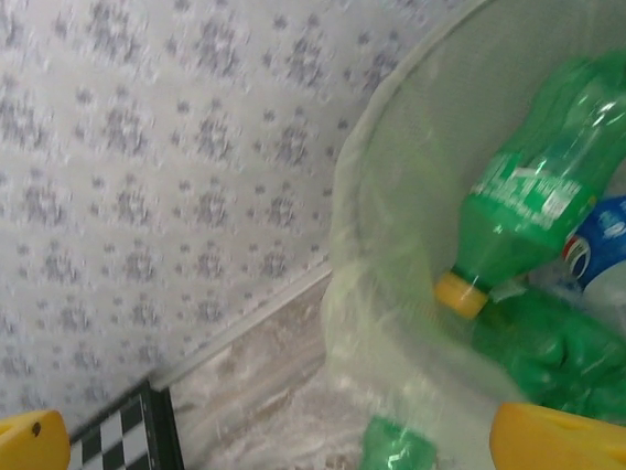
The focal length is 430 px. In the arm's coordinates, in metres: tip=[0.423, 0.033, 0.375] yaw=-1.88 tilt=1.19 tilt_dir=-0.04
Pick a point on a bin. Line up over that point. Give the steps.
Bin: pixel (395, 210)
Where the gripper would land: below the picture
Offset right in the picture: about 0.014 m
Offset up in the picture: about 0.139 m
Picture right, in the arm's axes = (cos(yaw), sin(yaw)) = (cos(-1.88), sin(-1.88)) = (-0.304, -0.953)
Picture up, in the arm's axes = (-sin(yaw), cos(yaw)) = (0.953, -0.304)
Move = offset right * picture right + offset up * picture up = 0.014 * (-0.304, -0.953) + 0.139 * (0.953, -0.304) = (0.128, -0.056) m
Goal = tip + move = (0.423, 0.033) + (0.128, -0.056) = (0.551, -0.023) m
Distance to move = sqrt(0.128^2 + (-0.056)^2) = 0.140 m
Lined up to begin with (within 0.02 m)? 0.140 >= 0.02, so no
